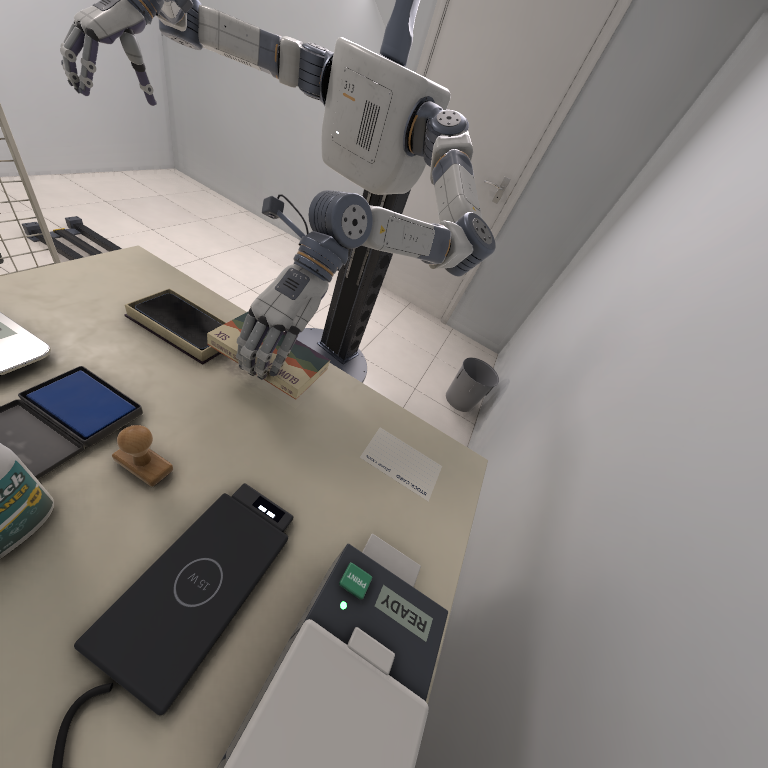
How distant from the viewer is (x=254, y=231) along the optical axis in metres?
2.705

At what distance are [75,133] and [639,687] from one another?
12.487 feet

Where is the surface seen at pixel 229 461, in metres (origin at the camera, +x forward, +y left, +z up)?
(0.439, 0.211, -0.106)

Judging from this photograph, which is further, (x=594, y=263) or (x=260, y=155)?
(x=260, y=155)

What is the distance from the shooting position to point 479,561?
93.5 centimetres

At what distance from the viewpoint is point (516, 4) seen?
1614 millimetres

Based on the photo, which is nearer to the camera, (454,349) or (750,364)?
(750,364)

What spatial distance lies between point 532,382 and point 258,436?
4.139 ft

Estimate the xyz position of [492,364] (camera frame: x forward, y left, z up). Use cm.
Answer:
(252.8, -85.4, 15.4)

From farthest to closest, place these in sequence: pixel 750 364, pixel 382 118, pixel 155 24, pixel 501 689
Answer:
pixel 155 24
pixel 382 118
pixel 501 689
pixel 750 364

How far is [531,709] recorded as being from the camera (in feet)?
1.649

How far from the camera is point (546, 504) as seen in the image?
0.782 m

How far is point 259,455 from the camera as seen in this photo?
0.459 m

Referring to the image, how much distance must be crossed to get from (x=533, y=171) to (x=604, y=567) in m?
2.175

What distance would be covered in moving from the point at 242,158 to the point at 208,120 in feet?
1.231

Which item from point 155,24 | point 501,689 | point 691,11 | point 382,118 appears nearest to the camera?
point 501,689

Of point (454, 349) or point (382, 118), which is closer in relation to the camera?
point (382, 118)

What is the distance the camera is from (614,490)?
1.973 ft

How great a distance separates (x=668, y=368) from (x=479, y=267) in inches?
74.79

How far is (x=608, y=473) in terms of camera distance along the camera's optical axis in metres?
0.642

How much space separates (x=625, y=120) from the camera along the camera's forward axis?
167.1 cm

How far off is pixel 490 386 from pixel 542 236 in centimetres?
109.6

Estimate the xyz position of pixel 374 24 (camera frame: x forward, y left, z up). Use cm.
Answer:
(187.7, 5.6, 210.3)
